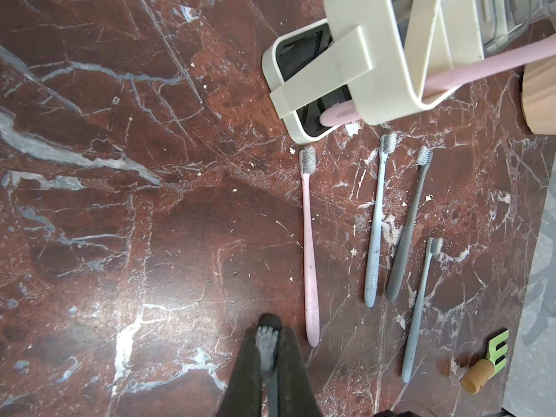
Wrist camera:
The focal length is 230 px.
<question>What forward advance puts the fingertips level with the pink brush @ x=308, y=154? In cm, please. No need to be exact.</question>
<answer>14 cm</answer>
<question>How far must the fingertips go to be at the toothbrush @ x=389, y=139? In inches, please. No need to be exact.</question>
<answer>9 in</answer>
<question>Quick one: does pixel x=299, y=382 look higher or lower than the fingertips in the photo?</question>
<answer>lower</answer>
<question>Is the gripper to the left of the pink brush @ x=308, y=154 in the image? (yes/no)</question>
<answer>yes</answer>
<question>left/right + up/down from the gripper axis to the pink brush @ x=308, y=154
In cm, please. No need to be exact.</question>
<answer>right by 3 cm, then up by 3 cm</answer>
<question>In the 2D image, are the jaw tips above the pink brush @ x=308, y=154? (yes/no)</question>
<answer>no</answer>
